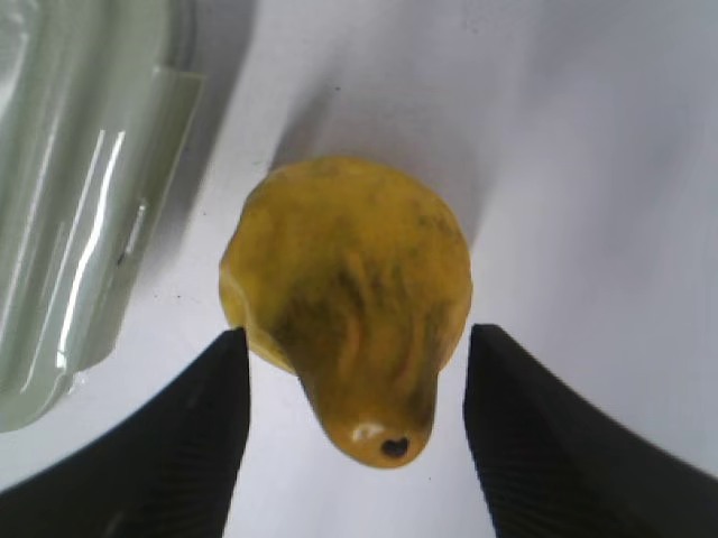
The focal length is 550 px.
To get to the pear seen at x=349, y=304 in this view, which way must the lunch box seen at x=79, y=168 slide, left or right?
right
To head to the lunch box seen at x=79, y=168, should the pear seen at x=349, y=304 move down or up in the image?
up
